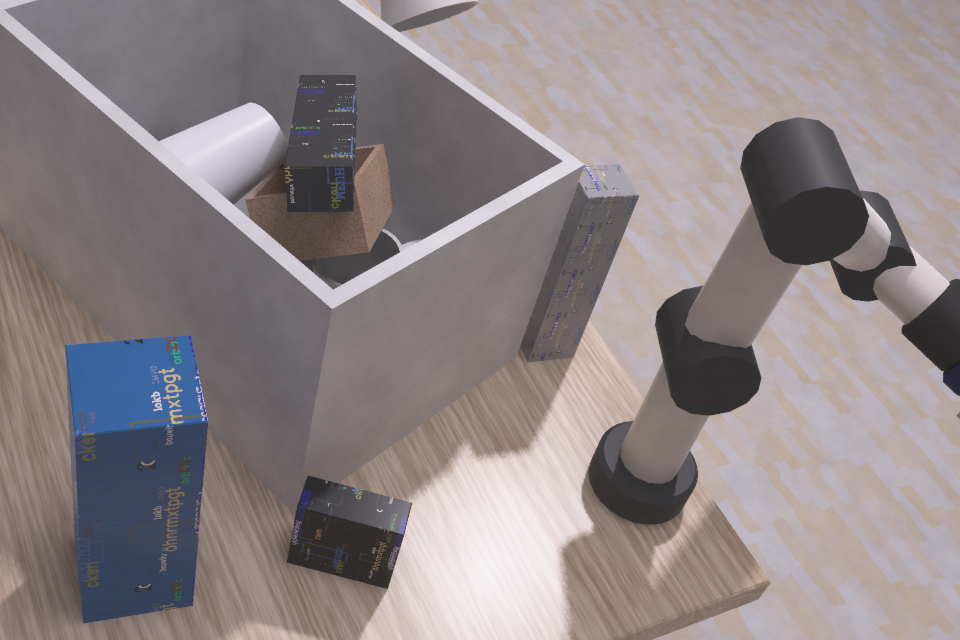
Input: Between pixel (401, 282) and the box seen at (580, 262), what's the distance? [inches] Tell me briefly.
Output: The actual distance between pixel (401, 282) and the box seen at (580, 262) is close to 9.0 inches.
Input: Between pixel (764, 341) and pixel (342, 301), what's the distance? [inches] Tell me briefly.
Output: The actual distance between pixel (764, 341) and pixel (342, 301) is close to 70.1 inches.
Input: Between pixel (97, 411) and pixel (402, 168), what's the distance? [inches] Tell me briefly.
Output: The actual distance between pixel (97, 411) and pixel (402, 168) is close to 16.7 inches.
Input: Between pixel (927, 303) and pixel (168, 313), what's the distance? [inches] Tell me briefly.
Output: The actual distance between pixel (927, 303) and pixel (168, 313) is close to 23.8 inches.
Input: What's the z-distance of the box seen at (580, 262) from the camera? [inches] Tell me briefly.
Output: In this image, the depth of the box seen at (580, 262) is roughly 37.2 inches.
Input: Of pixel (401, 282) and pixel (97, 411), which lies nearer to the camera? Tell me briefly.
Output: Of pixel (401, 282) and pixel (97, 411), nearest the camera position is pixel (97, 411).
